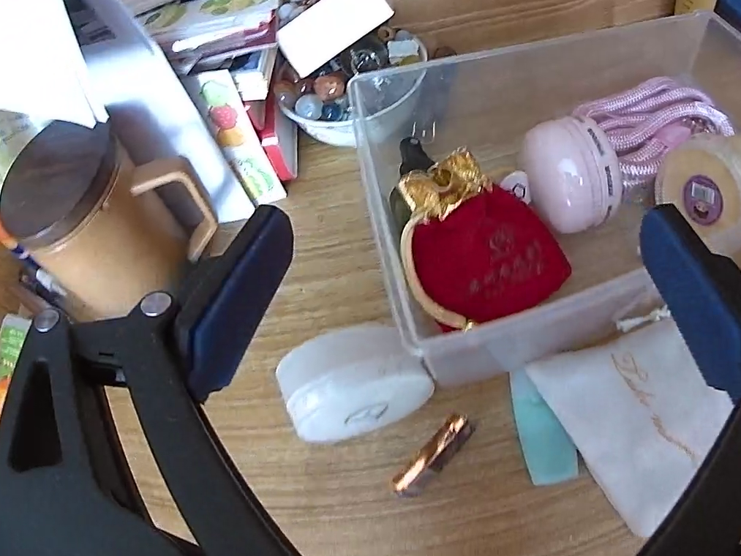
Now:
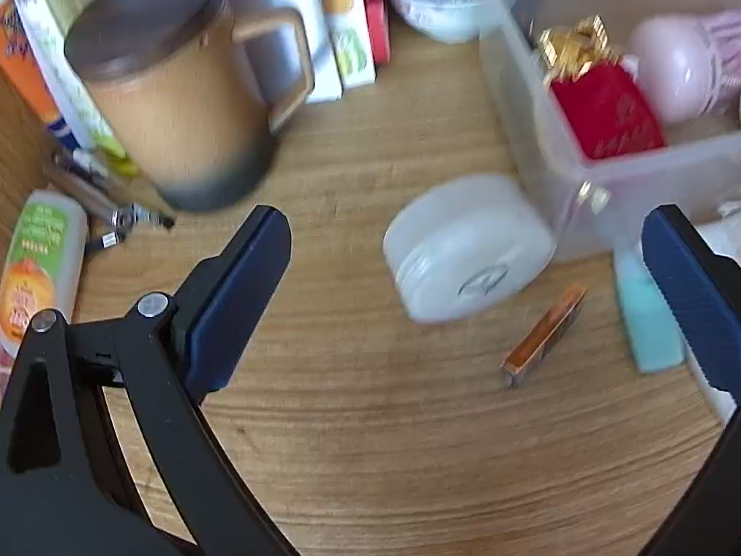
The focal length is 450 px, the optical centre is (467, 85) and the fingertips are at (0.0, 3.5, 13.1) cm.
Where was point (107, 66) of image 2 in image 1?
[31, 237]
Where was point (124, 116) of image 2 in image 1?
[57, 268]
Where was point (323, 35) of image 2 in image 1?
[224, 167]
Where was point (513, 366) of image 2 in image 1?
[398, 486]
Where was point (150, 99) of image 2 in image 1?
[72, 257]
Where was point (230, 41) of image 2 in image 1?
[130, 196]
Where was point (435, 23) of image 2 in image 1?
[333, 139]
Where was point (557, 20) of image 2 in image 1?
[459, 118]
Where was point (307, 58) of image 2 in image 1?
[205, 200]
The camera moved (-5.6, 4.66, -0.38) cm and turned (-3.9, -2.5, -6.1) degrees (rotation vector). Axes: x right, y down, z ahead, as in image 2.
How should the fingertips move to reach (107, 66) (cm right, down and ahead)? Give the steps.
Same point in image 1: (31, 237)
Lens distortion: too large to triangulate
Depth by eye ≈ 13.9 cm
Right of the camera ≈ -14.6 cm
Down from the camera ≈ -0.7 cm
Offset = (right, down, depth) - fingertips = (-14.6, -0.7, 13.9) - (0.0, 3.5, 13.1) = (-14.6, -4.2, 0.8) cm
Between the fingers? no
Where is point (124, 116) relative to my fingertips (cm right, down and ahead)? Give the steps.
Same point in image 1: (57, 268)
Lens distortion: too large to triangulate
Depth by eye ≈ 15.6 cm
Right of the camera ≈ -15.1 cm
Down from the camera ≈ 1.4 cm
Offset = (right, down, depth) - fingertips = (-15.1, 1.4, 15.6) - (0.0, 3.5, 13.1) = (-15.1, -2.1, 2.5) cm
Between the fingers? no
